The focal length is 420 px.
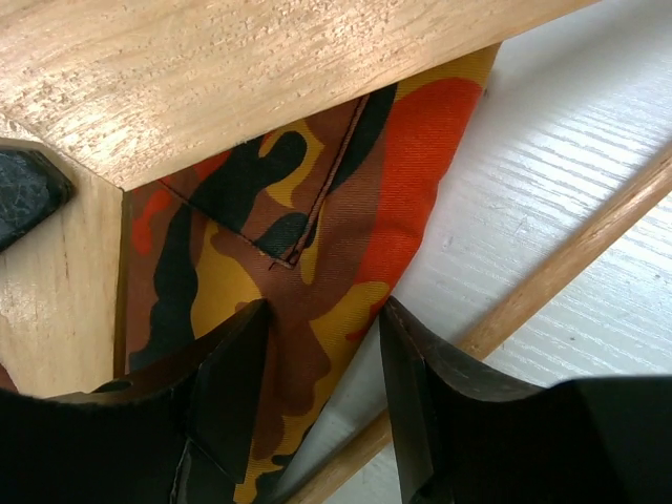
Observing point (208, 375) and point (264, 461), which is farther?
point (264, 461)

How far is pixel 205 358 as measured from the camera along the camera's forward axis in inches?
3.55

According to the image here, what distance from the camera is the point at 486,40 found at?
0.306 ft

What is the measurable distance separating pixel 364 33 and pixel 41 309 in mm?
97

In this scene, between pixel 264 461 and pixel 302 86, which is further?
pixel 264 461

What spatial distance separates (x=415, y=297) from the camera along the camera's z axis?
15.0cm

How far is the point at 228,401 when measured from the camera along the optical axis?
9.6cm

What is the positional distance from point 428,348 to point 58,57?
9.7 centimetres

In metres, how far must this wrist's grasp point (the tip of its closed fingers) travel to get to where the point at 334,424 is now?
0.046

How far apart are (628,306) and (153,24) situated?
146 mm

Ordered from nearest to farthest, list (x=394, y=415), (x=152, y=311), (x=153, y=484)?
(x=153, y=484) < (x=394, y=415) < (x=152, y=311)

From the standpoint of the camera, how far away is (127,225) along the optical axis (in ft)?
0.308

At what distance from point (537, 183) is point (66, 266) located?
137mm

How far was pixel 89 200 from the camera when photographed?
3.47 inches

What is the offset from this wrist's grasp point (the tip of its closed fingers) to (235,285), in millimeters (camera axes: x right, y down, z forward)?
(-32, -8, 2)

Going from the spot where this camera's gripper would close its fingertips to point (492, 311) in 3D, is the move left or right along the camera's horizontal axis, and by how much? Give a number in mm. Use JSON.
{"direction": "right", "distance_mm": 57}

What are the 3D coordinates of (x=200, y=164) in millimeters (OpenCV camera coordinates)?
(-49, -32, 148)

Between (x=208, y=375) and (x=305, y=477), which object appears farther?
(x=305, y=477)

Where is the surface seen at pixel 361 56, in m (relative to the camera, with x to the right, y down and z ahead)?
(0.005, -0.043, 0.088)

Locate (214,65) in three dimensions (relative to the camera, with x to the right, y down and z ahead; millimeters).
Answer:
(-25, -38, 84)

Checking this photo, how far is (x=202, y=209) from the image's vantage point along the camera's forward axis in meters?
0.150

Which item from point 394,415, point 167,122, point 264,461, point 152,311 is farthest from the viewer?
point 152,311

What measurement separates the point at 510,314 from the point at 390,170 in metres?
0.063

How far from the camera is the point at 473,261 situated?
14.3 centimetres

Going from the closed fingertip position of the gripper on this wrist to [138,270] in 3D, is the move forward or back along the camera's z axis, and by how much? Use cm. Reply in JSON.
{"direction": "forward", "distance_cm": 2.7}

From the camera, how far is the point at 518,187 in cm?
13.9

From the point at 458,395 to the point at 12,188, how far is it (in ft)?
0.297
